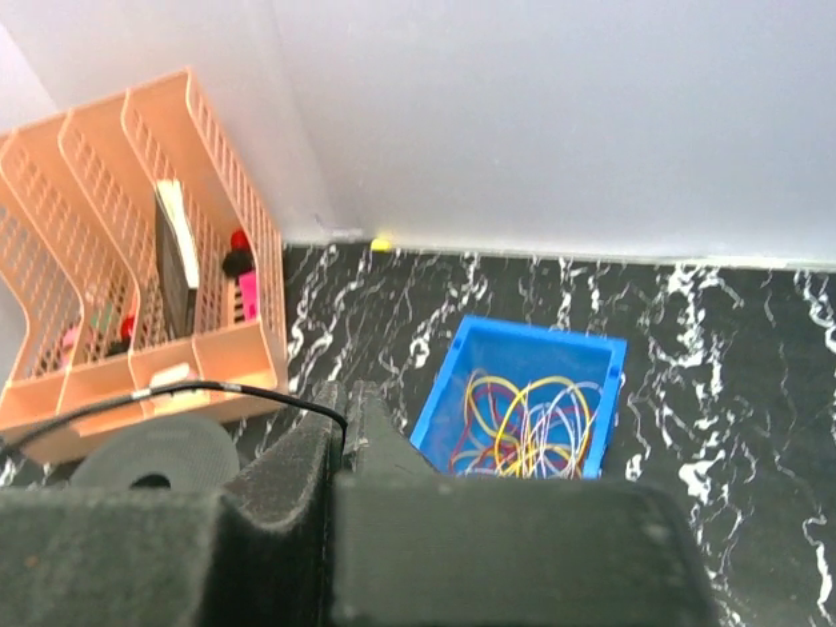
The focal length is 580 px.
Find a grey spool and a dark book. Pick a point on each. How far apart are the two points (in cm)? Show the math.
Grey spool: at (172, 454), depth ≈ 59.5 cm
Dark book: at (176, 254), depth ≈ 61.4 cm
Offset across the image ≈ 20.9 cm
Depth offset = 61.4 - 59.5 = 1.9 cm
Straight-line distance = √(offset across the image² + depth offset²) = √(20.9² + 1.9²) = 21.0 cm
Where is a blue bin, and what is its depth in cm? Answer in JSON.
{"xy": [518, 352], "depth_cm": 56.1}
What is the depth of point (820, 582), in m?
0.451
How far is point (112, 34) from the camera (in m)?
0.753
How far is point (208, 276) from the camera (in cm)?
78.1
